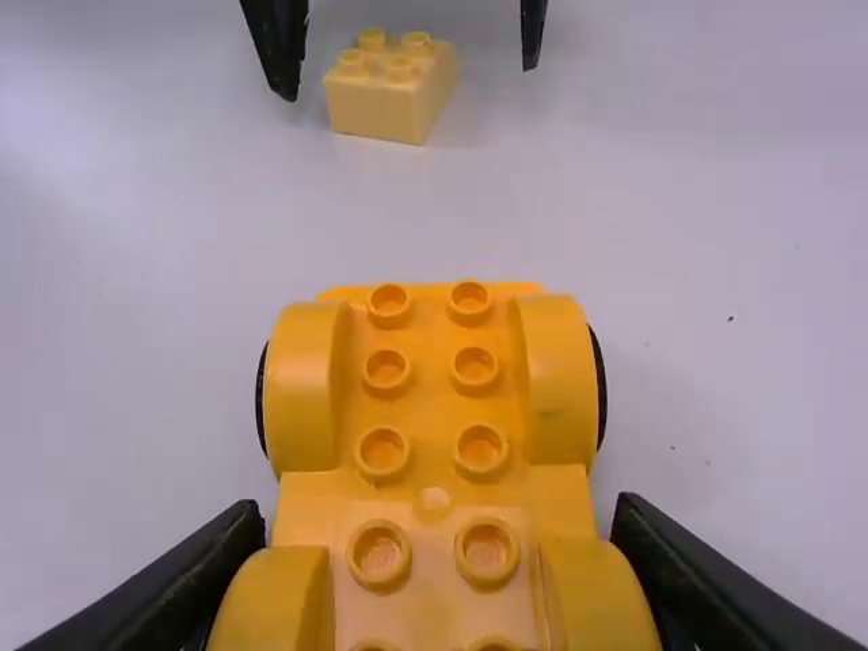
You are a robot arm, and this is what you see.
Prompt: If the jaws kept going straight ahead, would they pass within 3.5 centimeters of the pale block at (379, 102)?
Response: no

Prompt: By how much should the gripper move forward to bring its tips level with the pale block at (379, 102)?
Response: 11.7 centimeters

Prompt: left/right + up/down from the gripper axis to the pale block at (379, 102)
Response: left 2.0 centimeters; up 6.5 centimeters

